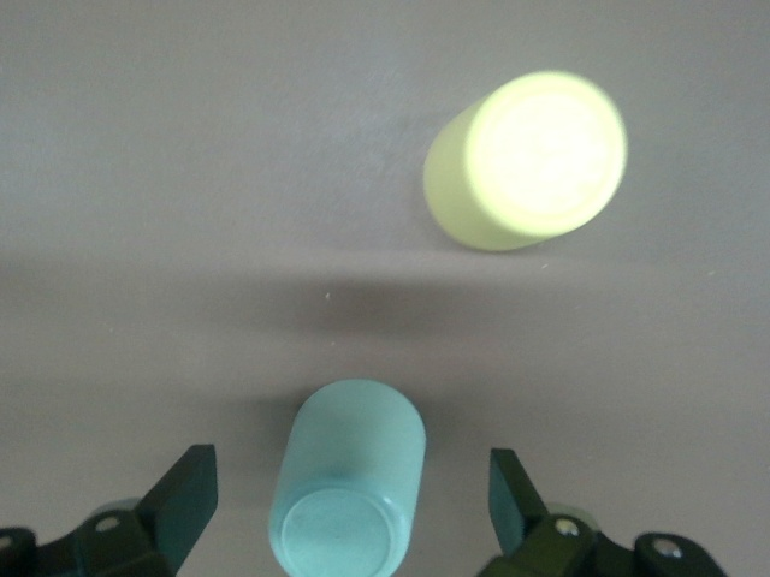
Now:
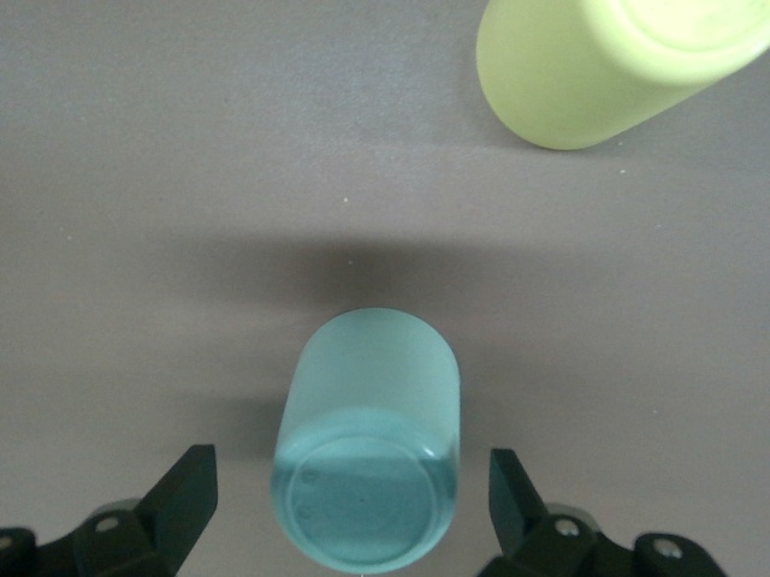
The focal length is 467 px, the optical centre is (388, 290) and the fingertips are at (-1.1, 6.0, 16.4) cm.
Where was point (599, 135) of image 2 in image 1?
[514, 245]
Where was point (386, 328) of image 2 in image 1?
[365, 400]
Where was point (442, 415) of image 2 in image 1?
[405, 473]
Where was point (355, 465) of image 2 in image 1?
[333, 512]
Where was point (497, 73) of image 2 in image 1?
[436, 203]
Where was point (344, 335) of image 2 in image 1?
[331, 405]
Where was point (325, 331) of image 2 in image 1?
[317, 398]
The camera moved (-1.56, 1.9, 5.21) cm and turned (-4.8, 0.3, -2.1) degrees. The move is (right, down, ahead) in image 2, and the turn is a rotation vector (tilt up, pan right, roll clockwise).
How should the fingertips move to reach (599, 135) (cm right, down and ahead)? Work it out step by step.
Match in image 1: (514, 245)
Lens distortion: small
Without the rotation = (514, 245) rotated by (4.8, -0.3, 2.1) degrees = (515, 210)
Shift in x = 515 - 599 = -84 px
Pixels from centre = 515 - 388 = 127 px
Depth = (focal length * move right - pixels from centre * move ahead) / shift = (467 * (-1.56) - 127 * 5.21) / (-84) = (-728.52 - 661.67) / (-84) = -1390.19 / (-84) = 16.5 cm
Right of the camera = (x - centre x) * depth / focal length = (599 - 388) * 16.5 / 467 = 7.5 cm
Down from the camera = (y - centre y) * depth / focal length = (135 - 290) * 16.5 / 467 = -5.5 cm
From the fingertips = (right, down, depth) - fingertips = (7.5, -5.5, 16.5) - (-1.1, 6.0, 16.4) = (8.6, -11.5, 0.1) cm
Is that point where the fingertips would close? no
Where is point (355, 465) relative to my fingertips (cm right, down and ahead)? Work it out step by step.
Match in image 1: (333, 512)
Lens distortion: small
Without the rotation = (333, 512) rotated by (4.8, -0.3, 2.1) degrees = (325, 464)
Shift in x = 325 - 355 = -30 px
Pixels from centre = 325 - 388 = -63 px
Depth = (focal length * move right - pixels from centre * move ahead) / shift = (467 * (-1.56) - (-63) * 5.21) / (-30) = (-728.52 - (-328.23)) / (-30) = -400.29 / (-30) = 13.3 cm
Right of the camera = (x - centre x) * depth / focal length = (355 - 388) * 13.3 / 467 = -0.9 cm
Down from the camera = (y - centre y) * depth / focal length = (465 - 290) * 13.3 / 467 = 5.0 cm
From the fingertips = (right, down, depth) - fingertips = (-0.9, 5.0, 13.3) - (-1.1, 6.0, 16.4) = (0.2, -1.0, -3.1) cm
Is that point where the fingertips would close? maybe
